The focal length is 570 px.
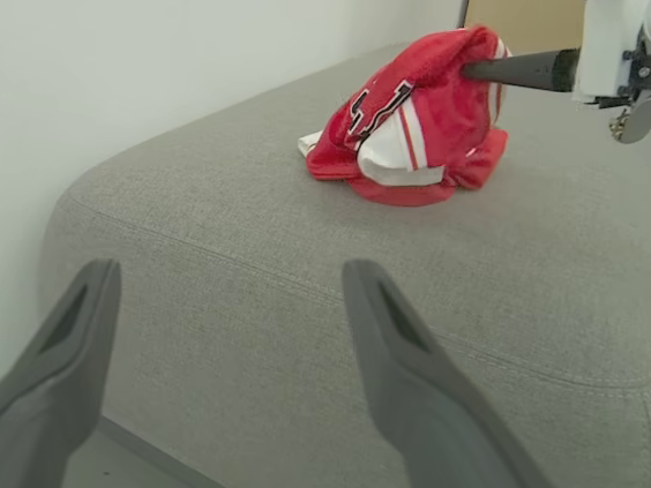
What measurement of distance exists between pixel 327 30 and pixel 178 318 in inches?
28.39

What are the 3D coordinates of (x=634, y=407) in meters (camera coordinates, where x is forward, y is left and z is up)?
(0.363, -0.180, -0.096)

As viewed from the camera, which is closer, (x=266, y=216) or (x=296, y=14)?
(x=266, y=216)

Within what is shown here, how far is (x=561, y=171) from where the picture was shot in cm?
57.1

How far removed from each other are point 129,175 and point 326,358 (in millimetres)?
254

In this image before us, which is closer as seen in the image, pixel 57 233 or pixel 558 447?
pixel 558 447

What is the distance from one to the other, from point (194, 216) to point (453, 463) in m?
0.39

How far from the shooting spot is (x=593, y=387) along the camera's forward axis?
1.194ft

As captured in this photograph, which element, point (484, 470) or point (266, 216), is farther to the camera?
point (266, 216)

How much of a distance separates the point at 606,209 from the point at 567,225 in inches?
2.54

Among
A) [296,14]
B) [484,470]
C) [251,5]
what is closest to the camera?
[484,470]

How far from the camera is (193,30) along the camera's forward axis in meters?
0.67

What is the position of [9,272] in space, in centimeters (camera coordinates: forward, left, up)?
(54.9, 32.6, -3.3)

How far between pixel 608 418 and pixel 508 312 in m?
0.08

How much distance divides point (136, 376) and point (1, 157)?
0.792ft

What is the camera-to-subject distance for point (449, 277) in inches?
16.09

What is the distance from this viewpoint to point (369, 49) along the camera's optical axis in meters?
1.22

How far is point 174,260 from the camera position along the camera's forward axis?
0.45 m

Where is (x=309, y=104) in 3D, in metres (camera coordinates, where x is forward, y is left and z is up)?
(0.713, 0.019, 0.177)

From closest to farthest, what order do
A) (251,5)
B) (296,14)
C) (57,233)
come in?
(57,233), (251,5), (296,14)

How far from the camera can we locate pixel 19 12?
1.475 ft

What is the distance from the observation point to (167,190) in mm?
481

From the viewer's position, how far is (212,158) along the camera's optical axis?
1.730ft
